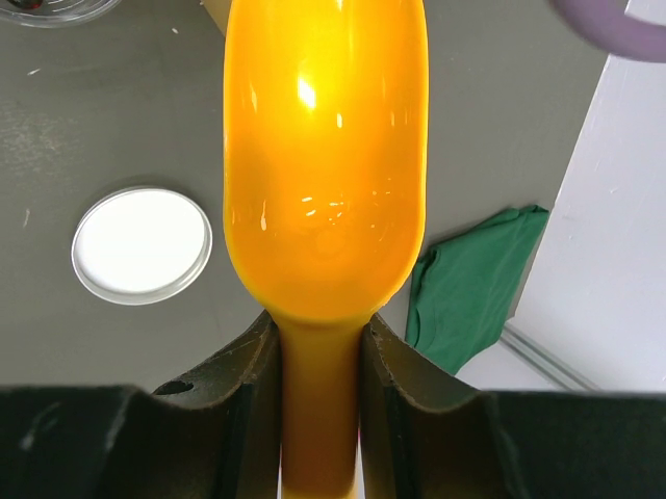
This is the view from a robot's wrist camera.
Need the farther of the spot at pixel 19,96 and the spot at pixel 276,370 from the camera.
spot at pixel 19,96
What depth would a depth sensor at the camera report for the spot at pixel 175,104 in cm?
23.9
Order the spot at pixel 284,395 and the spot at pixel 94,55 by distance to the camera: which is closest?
spot at pixel 284,395
